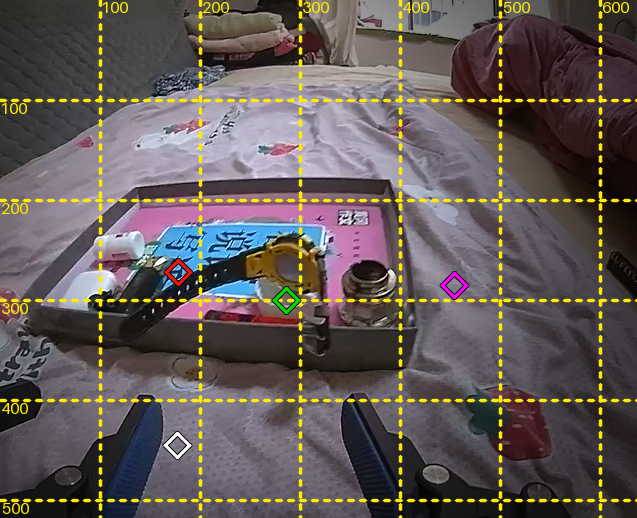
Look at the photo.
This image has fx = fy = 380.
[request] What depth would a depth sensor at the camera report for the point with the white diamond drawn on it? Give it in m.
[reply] 0.182 metres
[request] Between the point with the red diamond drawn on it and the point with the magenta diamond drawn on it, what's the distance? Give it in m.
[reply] 0.232 metres
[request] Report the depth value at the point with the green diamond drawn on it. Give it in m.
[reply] 0.261 metres
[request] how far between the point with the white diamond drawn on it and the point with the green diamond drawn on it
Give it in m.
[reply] 0.123 metres
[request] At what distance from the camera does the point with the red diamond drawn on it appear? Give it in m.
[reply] 0.310 metres
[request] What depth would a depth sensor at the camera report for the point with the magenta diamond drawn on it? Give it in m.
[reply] 0.281 metres
